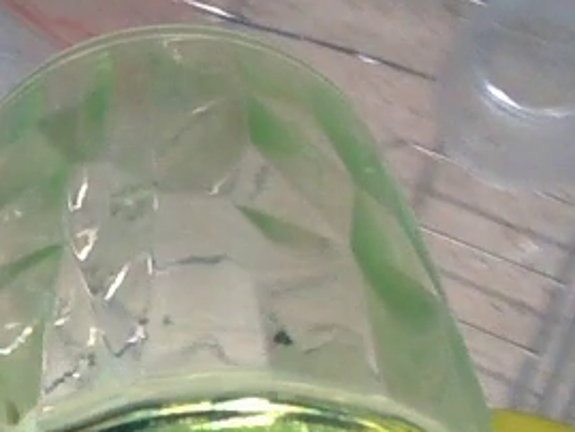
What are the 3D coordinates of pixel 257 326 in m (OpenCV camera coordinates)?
(-0.003, 0.009, 0.073)

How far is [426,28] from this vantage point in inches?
15.30

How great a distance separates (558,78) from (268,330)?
0.734 feet

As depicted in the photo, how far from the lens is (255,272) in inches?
3.06

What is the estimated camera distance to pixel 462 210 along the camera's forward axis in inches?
14.75

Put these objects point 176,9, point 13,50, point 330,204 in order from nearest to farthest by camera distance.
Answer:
point 330,204
point 13,50
point 176,9

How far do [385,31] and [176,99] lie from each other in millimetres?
312

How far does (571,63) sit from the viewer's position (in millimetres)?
271

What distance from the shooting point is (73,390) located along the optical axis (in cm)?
6.7

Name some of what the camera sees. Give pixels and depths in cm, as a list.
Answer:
- yellow-green cup (193, 270): 7.6 cm

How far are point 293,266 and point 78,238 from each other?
0.021 metres

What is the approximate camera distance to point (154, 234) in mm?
79

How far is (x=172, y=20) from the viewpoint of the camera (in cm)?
41.4

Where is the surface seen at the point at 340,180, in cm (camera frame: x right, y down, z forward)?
(0.6, -0.4, 9.3)

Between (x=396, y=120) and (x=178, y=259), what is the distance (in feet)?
1.045

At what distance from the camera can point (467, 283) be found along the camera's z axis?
0.371m

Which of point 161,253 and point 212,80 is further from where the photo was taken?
point 212,80

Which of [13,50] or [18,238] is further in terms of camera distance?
[13,50]
